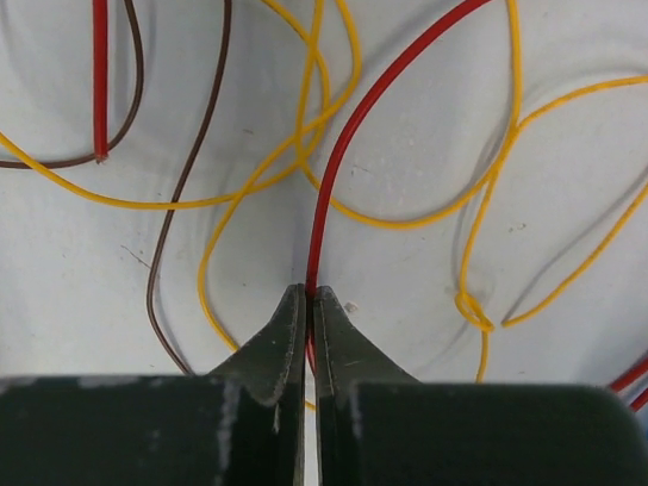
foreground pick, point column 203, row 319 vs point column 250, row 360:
point column 250, row 360
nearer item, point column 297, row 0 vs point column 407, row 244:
point column 297, row 0
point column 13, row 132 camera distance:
12.7 cm
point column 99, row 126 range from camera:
12.5 cm
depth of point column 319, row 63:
12.4 cm
